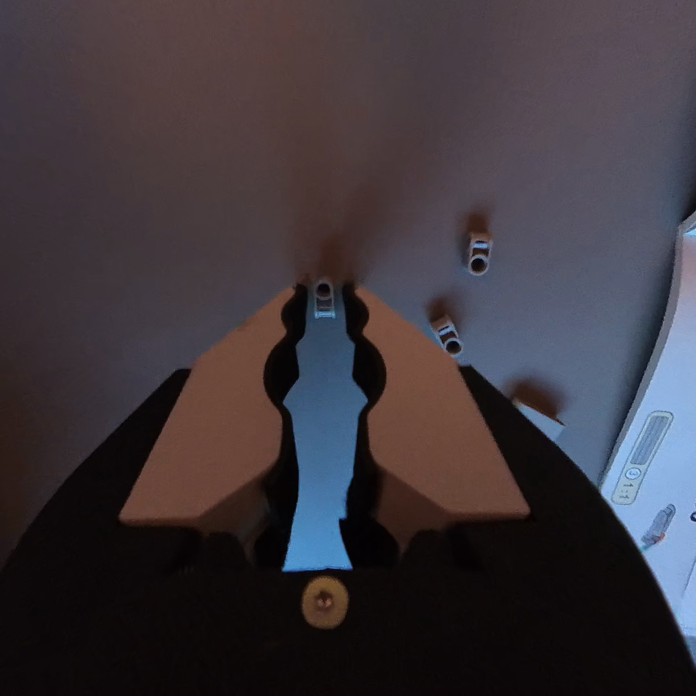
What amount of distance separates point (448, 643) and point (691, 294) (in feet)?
0.508

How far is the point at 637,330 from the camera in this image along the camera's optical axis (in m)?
0.157

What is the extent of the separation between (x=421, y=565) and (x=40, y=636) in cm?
5.0

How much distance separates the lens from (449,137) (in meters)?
0.135

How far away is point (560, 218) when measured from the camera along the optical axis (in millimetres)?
144

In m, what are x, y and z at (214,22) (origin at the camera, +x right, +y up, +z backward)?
(-0.044, 0.108, -0.124)

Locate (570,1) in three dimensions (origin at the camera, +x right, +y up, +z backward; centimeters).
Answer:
(6.9, 10.9, -12.2)

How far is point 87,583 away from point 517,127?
0.163 m

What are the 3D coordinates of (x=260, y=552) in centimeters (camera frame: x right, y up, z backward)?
(-4.2, -9.5, -19.1)

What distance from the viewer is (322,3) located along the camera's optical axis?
12.2 cm

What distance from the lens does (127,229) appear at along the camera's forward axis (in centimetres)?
14.7

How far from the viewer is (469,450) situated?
0.253 feet

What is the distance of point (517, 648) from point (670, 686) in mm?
18

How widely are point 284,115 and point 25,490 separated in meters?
0.206

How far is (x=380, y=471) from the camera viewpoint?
2.86 inches

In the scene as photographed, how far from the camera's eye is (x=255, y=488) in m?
0.069

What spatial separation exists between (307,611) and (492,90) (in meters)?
0.152

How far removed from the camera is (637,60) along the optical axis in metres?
0.127
